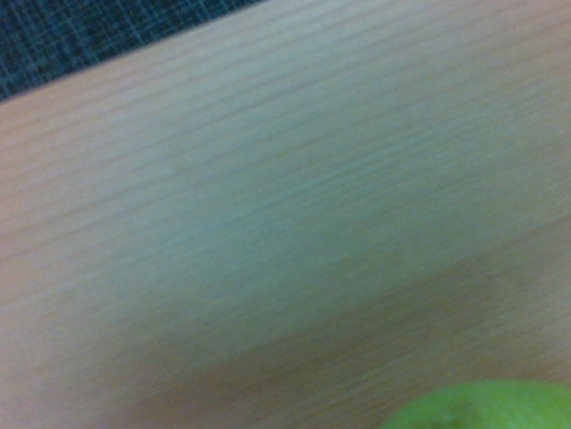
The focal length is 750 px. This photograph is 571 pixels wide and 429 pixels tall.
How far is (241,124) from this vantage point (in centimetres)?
14.0

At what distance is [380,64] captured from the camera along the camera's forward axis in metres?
0.140

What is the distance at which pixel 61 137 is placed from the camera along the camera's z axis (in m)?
0.139

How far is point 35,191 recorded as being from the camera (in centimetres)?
13.8

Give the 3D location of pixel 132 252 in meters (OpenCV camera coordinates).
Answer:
(-0.028, 0.007, 0.139)

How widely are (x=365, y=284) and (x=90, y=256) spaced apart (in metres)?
0.050

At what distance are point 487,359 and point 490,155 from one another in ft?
0.127

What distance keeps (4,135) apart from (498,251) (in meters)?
0.093

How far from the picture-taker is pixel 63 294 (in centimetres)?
13.8

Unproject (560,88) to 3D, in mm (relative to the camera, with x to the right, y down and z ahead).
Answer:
(52, -24, 140)

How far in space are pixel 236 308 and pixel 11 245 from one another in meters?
0.041

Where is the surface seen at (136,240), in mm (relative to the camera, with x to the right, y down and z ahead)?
(-27, 5, 139)

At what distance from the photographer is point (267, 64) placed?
14.0cm

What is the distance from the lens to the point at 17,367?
0.454ft

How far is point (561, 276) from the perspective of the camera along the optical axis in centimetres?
14.1

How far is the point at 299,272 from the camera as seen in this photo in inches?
5.52

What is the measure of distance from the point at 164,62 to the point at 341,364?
0.213ft

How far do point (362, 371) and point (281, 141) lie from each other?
0.150 feet
